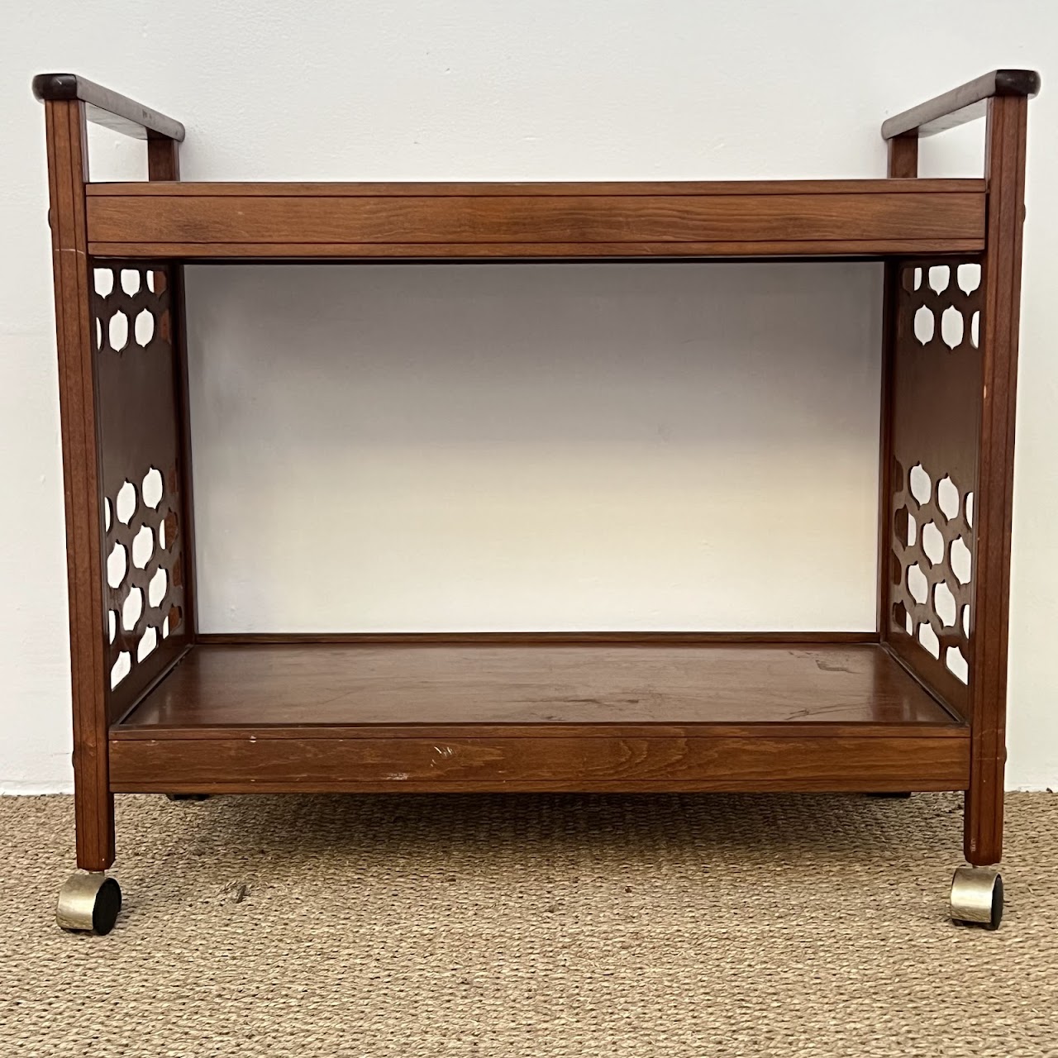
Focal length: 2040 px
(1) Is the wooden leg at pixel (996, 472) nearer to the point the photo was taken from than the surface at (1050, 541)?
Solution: yes
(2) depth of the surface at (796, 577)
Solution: The surface at (796, 577) sits about 2.00 meters away.
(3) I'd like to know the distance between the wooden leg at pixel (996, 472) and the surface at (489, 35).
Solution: approx 0.65 meters
